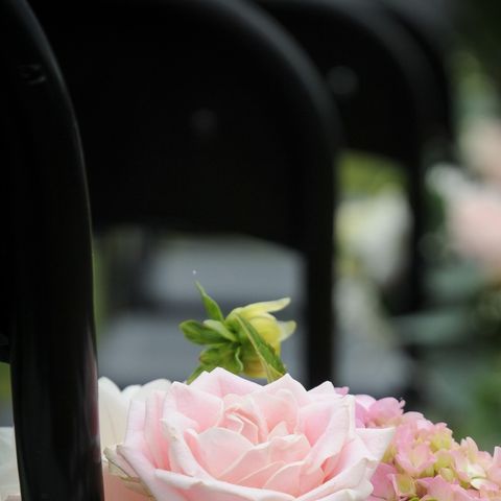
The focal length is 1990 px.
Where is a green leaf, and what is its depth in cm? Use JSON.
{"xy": [263, 352], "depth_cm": 77.7}
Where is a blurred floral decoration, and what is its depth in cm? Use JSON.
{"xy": [469, 279], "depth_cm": 152.8}
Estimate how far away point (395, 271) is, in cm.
152.3
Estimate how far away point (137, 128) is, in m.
1.219
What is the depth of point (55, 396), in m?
0.764
